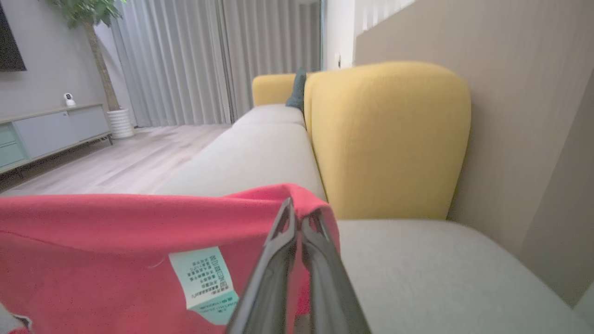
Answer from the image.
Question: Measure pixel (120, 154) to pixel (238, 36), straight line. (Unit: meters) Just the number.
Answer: 2.27

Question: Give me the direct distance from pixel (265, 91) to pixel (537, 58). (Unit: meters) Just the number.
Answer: 2.66

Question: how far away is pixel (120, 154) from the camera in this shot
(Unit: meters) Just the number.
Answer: 2.37

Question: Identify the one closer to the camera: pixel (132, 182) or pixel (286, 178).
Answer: pixel (286, 178)

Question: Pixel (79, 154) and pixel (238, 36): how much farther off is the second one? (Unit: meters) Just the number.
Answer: 0.84

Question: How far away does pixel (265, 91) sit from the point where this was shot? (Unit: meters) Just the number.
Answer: 2.74

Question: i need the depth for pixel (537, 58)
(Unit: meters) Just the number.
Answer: 0.37

